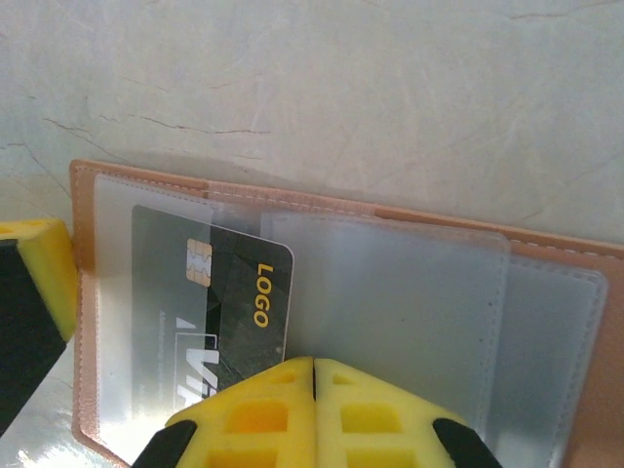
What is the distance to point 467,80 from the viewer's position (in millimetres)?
76

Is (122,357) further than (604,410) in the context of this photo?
Yes

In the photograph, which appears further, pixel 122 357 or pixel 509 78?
pixel 122 357

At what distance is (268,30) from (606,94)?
0.235ft

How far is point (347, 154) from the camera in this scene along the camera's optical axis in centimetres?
8.9

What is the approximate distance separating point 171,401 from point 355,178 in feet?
0.30

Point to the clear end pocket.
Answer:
(116, 331)

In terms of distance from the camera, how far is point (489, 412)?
3.25 inches

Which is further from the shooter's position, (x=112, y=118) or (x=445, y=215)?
(x=112, y=118)

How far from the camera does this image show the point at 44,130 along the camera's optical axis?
0.433 feet

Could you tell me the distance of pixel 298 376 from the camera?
0.08 meters

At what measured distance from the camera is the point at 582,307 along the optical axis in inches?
2.84

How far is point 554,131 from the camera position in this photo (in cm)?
7.1

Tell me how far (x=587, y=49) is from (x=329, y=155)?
52mm

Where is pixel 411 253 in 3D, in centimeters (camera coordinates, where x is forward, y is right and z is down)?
(8.4, 2.3, 0.4)

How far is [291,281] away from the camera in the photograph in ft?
0.32

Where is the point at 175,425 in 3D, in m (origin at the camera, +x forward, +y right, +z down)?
(0.062, -0.022, 0.031)

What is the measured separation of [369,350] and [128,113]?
0.10 metres
